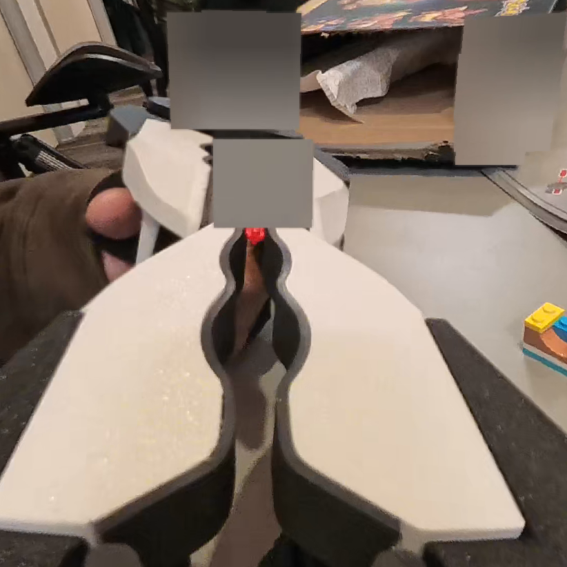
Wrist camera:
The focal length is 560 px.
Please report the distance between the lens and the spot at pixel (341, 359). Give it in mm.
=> approx. 89 mm
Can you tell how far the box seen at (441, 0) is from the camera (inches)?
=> approx. 19.4 in
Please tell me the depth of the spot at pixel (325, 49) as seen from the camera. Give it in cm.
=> approx. 53.7 cm
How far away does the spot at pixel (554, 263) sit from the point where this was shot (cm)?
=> approx. 30.1 cm
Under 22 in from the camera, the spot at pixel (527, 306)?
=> yes
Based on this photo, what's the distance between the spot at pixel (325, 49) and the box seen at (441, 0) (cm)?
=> approx. 11.1 cm
